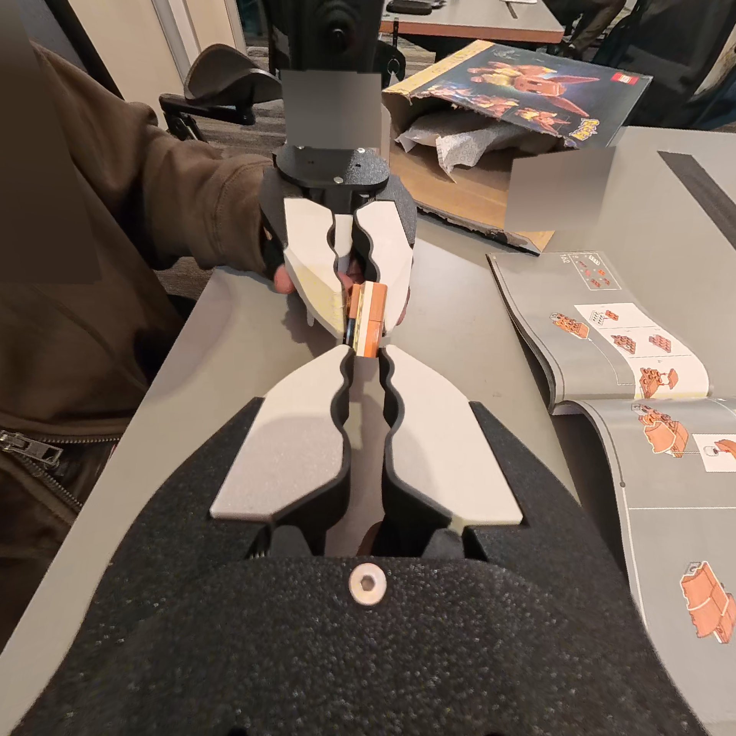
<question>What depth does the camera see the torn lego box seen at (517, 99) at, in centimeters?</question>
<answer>37.0 centimeters.</answer>
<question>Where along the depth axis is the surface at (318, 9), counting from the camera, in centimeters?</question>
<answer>14.1 centimeters.</answer>
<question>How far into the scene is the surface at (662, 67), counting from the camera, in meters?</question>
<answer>1.446 meters.</answer>
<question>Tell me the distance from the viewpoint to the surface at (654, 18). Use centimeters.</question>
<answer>142.3 centimeters.</answer>
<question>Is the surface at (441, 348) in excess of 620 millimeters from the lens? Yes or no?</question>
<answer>No.</answer>
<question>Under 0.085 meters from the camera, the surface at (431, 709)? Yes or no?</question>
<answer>Yes.</answer>
